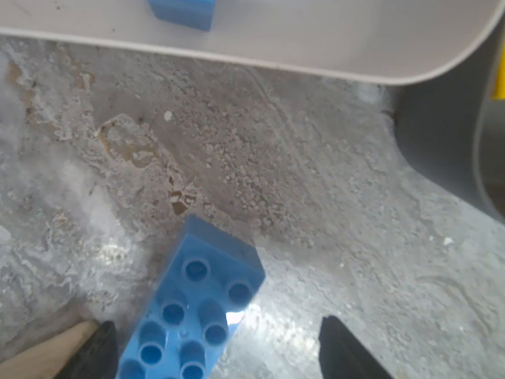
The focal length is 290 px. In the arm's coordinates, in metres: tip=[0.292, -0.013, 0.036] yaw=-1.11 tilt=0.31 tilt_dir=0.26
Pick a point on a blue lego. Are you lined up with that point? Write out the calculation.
Blue lego: at (214, 275)
Spot straight below the gripper: (215, 330)
Offset right in the picture ≈ 0.000 m
Offset up in the picture ≈ 0.016 m
Picture right, in the arm's axes = (cos(yaw), sin(yaw)) = (cos(-1.11), sin(-1.11)) = (0.445, -0.896)
Picture up, in the arm's axes = (-sin(yaw), cos(yaw)) = (0.896, 0.445)
Move = offset right × picture right + offset up × picture up = 0.000 × (0.445, -0.896) + 0.016 × (0.896, 0.445) = (0.014, 0.007) m
New position = tip + move = (0.292, -0.013) + (0.014, 0.007) = (0.306, -0.006) m
Distance to move = √(0.014² + 0.007²) = 0.016 m
Lined up (within 0.02 m)? 0.016 < 0.02, so yes
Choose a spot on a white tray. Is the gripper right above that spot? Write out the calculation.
White tray: at (380, 8)
Spot straight below the gripper: (215, 330)
Offset right in the picture ≈ 0.058 m
Offset up in the picture ≈ 0.099 m
Picture right, in the arm's axes = (cos(yaw), sin(yaw)) = (cos(-1.11), sin(-1.11)) = (0.445, -0.896)
Picture up, in the arm's axes = (-sin(yaw), cos(yaw)) = (0.896, 0.445)
Move = offset right × picture right + offset up × picture up = 0.058 × (0.445, -0.896) + 0.099 × (0.896, 0.445) = (0.115, -0.008) m
New position = tip + move = (0.292, -0.013) + (0.115, -0.008) = (0.407, -0.021) m
Distance to move = √(0.115² + (-0.008)²) = 0.115 m
Lined up (within 0.02 m)? 0.115 ≥ 0.02, so no
